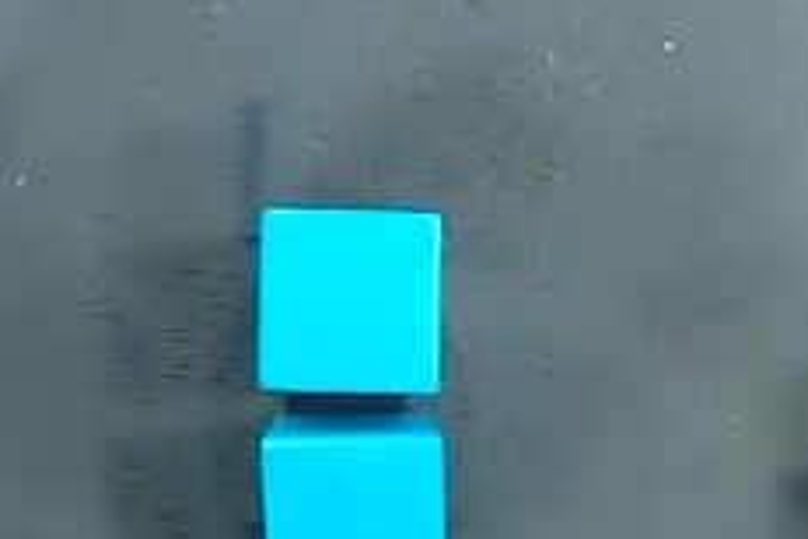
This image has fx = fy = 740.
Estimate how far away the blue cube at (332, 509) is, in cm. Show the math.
Real span: about 3.1 cm
Edges: (264, 509), (445, 509)
Span in the image = 445 - 264 = 181 px
Distance = focal length * real span / span in the image = 740 * 3.1 / 181 = 12.7 cm
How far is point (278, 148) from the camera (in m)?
0.147
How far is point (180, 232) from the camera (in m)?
0.147
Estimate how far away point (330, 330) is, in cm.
12.0
